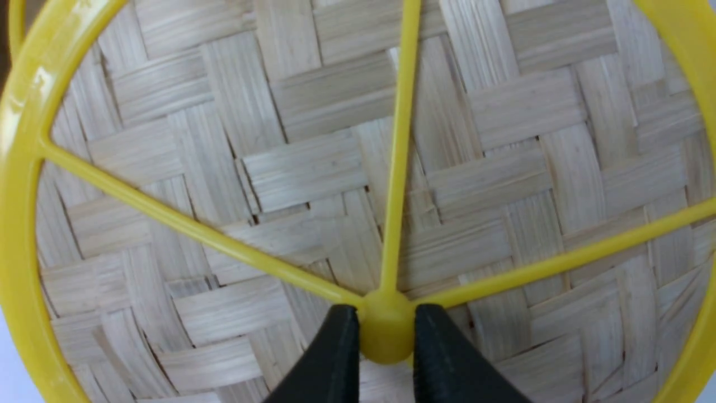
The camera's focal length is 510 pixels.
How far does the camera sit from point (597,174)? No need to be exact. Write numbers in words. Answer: One hundred thirty millimetres.
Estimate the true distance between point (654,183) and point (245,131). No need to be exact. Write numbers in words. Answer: One hundred five millimetres.
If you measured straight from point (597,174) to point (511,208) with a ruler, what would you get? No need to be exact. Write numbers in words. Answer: Twenty-three millimetres.
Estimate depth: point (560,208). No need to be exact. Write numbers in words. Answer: One hundred thirty-one millimetres.
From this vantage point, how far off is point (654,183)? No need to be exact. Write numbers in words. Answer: One hundred thirty-three millimetres.
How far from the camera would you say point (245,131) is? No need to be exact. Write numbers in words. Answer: One hundred twenty-three millimetres.
